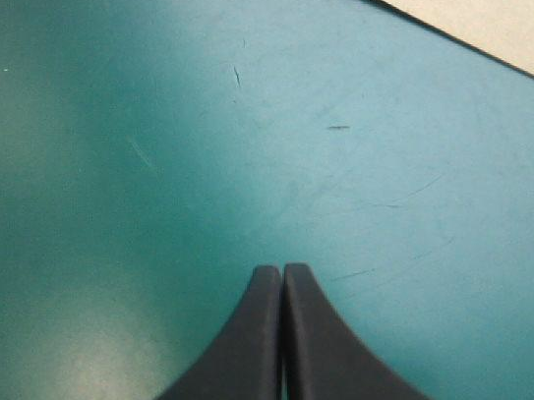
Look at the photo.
tell me up or down in the wrist image to point at the box at pixel 479,1
Tell me briefly. Looks like up.
How far does the arm still need to advance before the fingertips are even with the box at pixel 479,1? Tell me briefly. 13.6 cm or so.
How far sideways must you move the gripper to be aligned with the box at pixel 479,1? Tell me briefly. 9.2 cm to the right, roughly.
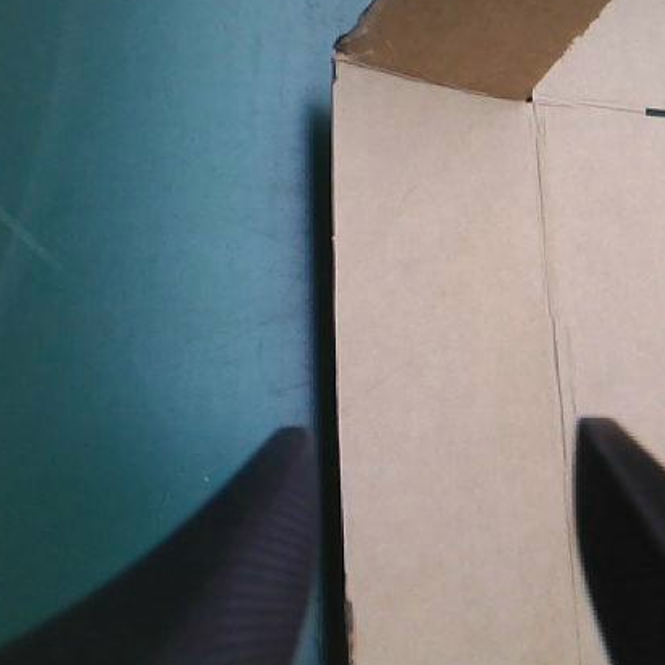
How far does the arm still need to advance before the fingertips are even with the box at pixel 656,281? Tell me briefly. 24.4 cm or so.
How far sideways must you move the gripper to be aligned with the box at pixel 656,281? Tell me briefly. 10.2 cm to the right, roughly.
